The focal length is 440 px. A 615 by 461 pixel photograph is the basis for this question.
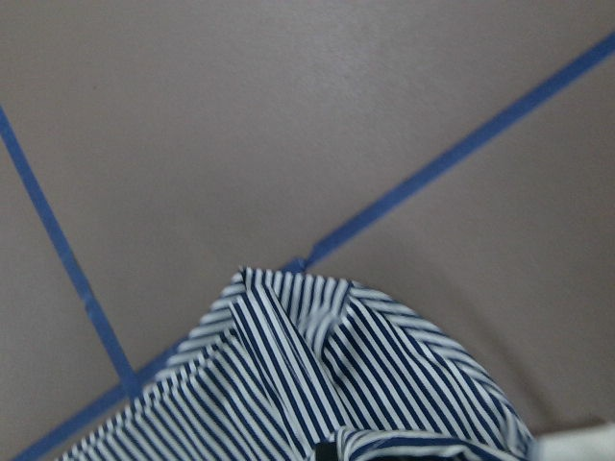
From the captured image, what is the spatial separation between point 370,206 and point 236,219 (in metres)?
0.08

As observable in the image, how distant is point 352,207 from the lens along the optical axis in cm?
25.9

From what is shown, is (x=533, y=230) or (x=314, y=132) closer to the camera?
(x=533, y=230)

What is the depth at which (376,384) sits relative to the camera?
233mm

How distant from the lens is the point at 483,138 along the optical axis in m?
0.25

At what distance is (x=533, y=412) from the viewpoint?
0.22 meters

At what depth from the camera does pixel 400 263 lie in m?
0.25

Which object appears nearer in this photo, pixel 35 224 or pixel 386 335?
pixel 386 335

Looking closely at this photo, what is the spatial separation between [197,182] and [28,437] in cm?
18.9

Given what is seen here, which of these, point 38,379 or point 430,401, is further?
point 38,379

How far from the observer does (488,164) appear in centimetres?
24.8

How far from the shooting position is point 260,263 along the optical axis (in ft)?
0.86

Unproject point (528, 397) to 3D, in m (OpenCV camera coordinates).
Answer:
(0.111, 0.085, 0.224)

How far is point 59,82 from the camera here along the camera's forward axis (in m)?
0.32

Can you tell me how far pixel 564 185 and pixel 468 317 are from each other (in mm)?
88

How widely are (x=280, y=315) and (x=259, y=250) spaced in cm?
4.2

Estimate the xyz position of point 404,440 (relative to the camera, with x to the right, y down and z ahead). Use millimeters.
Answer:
(42, 93, 194)

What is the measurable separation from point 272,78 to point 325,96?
38mm

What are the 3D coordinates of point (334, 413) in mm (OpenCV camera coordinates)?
(14, 96, 232)

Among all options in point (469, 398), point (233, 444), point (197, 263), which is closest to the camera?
point (469, 398)

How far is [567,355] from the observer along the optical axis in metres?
0.22

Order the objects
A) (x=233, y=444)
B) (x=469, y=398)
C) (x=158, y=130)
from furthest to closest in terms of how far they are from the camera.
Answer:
(x=158, y=130)
(x=233, y=444)
(x=469, y=398)

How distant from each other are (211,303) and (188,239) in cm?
4.2
